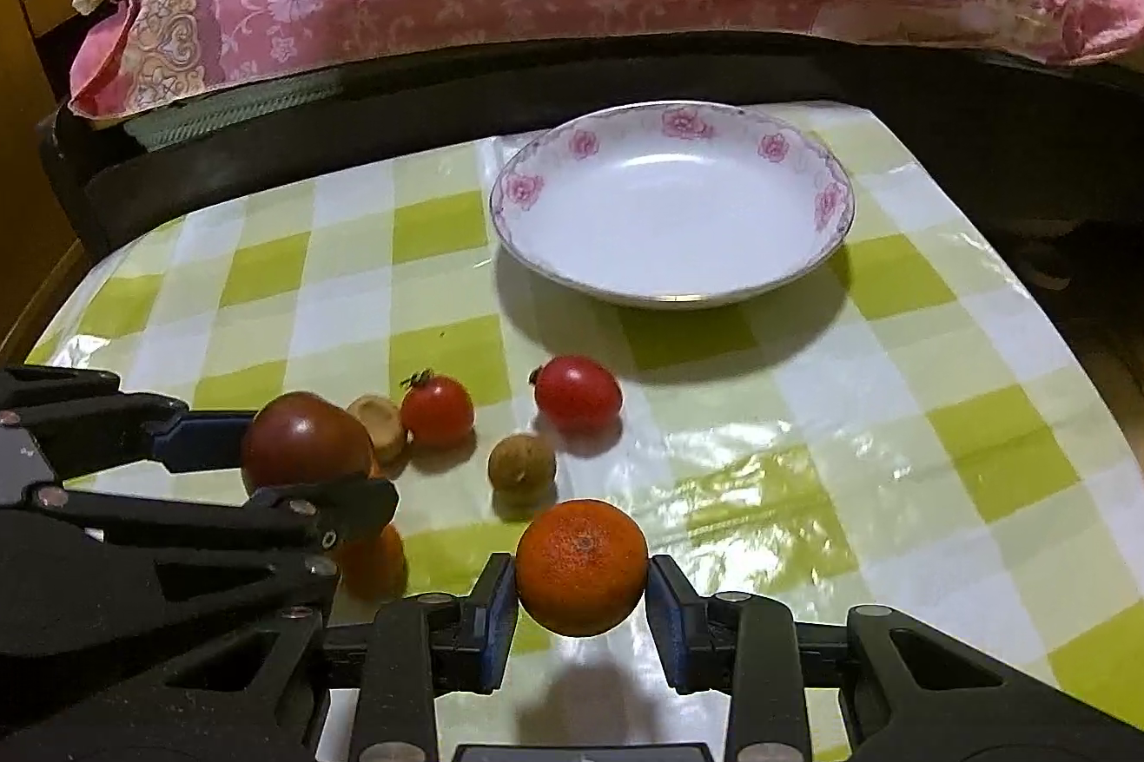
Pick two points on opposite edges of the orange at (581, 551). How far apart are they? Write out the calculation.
Real size ≈ 3.1 cm
Edge pixels: (581, 500), (581, 637)
Size in pixels = 637 - 500 = 137 px
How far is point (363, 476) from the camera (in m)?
0.176
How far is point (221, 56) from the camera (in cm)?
34.4
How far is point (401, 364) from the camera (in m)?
0.289
